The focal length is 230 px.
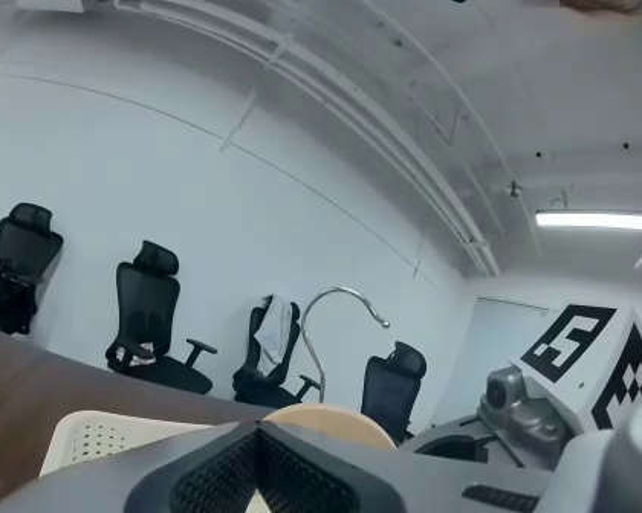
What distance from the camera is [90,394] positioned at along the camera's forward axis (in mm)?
237

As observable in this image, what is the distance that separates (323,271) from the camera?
2.141 m

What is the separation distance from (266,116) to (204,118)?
550mm

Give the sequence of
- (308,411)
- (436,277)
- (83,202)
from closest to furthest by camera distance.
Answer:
(308,411) → (83,202) → (436,277)

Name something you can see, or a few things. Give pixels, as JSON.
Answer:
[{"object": "metal hook", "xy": [332, 290]}]

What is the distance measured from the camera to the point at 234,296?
1.677m

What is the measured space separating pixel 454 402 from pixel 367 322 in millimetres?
1938

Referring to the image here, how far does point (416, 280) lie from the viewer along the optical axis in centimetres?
292.1

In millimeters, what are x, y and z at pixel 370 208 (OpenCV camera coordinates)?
(523, -506, 2534)

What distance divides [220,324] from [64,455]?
1695mm

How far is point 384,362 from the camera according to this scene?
121.6 centimetres

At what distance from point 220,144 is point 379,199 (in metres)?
1.690

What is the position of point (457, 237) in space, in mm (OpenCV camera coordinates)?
(1719, -285, 2924)

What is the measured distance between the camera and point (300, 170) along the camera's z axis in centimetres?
208.9

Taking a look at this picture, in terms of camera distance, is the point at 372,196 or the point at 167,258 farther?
the point at 372,196

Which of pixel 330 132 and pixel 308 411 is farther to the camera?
pixel 330 132

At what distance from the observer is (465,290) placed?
12.203ft

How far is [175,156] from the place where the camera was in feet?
4.933
